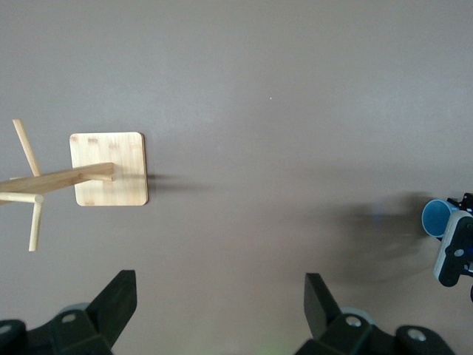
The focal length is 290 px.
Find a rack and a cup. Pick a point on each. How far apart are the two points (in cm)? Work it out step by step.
Rack: at (110, 169), depth: about 60.6 cm
Cup: at (437, 217), depth: about 58.4 cm
Offset across the image: about 68.7 cm
Depth offset = 60.6 - 58.4 = 2.2 cm
Total distance = sqrt(offset across the image^2 + depth offset^2) = sqrt(68.7^2 + 2.2^2) = 68.7 cm
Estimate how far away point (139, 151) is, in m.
0.612
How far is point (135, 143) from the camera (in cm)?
60.9
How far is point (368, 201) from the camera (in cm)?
62.0
